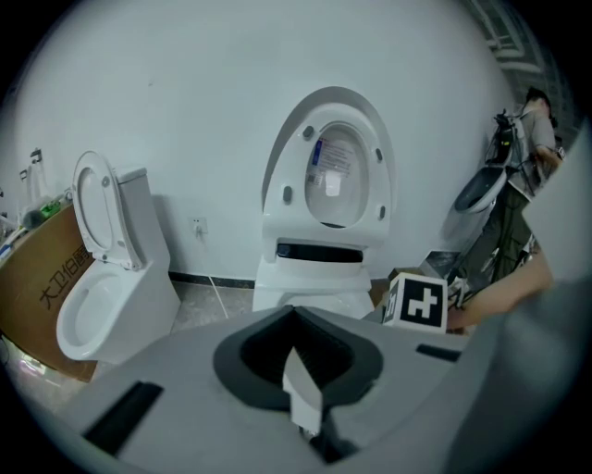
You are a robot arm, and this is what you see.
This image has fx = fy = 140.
Input: Give the depth of the raised lid at [330, 171] relative to the camera. [cm]
Output: 41.2 cm.
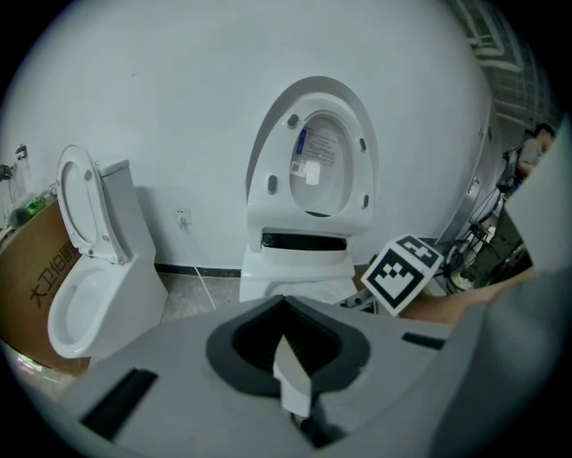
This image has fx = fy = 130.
Input: Give the depth of the surface at [382, 190] relative to the camera. [cm]
Output: 62.5 cm.
